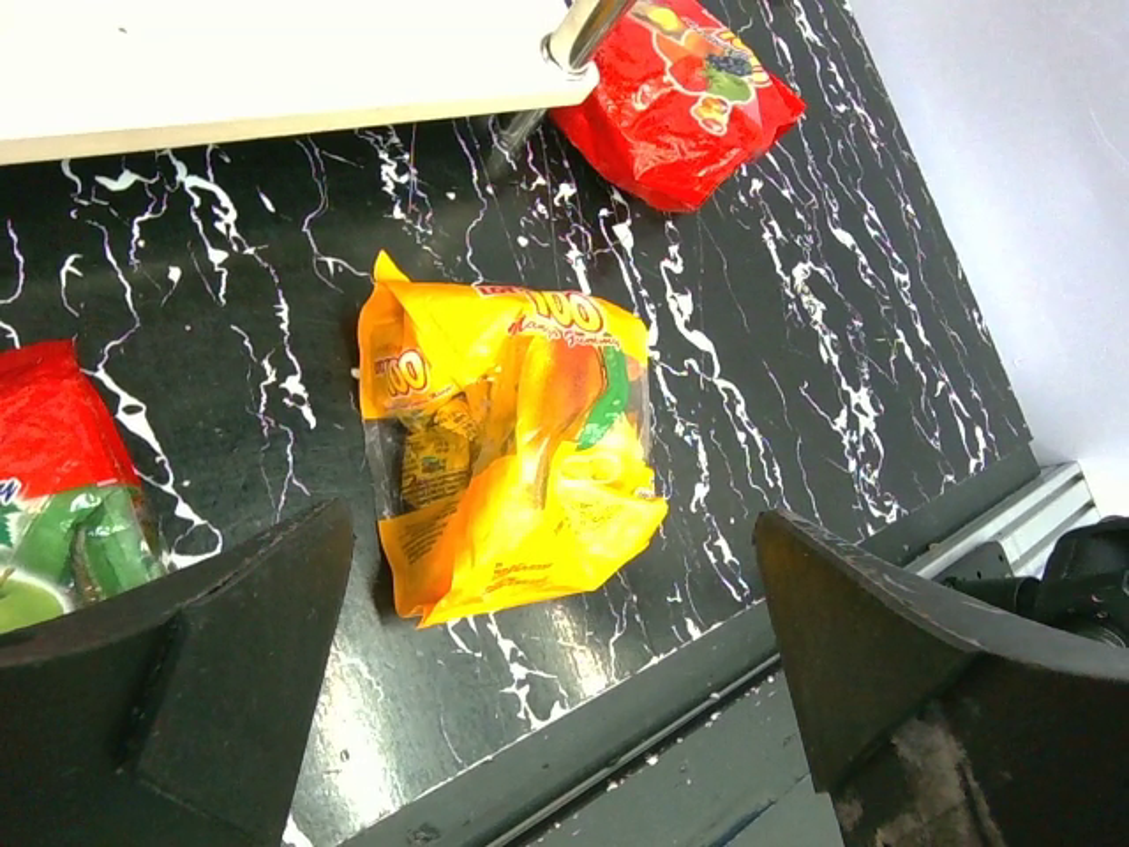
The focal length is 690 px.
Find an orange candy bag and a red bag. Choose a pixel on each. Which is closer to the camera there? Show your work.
Orange candy bag: pixel (507, 413), depth ≈ 28.5 cm
Red bag: pixel (683, 106), depth ≈ 41.7 cm
Comparison: 28.5 < 41.7
Answer: orange candy bag
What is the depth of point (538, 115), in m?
0.412
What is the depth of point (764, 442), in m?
0.475
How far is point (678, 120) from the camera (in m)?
0.413
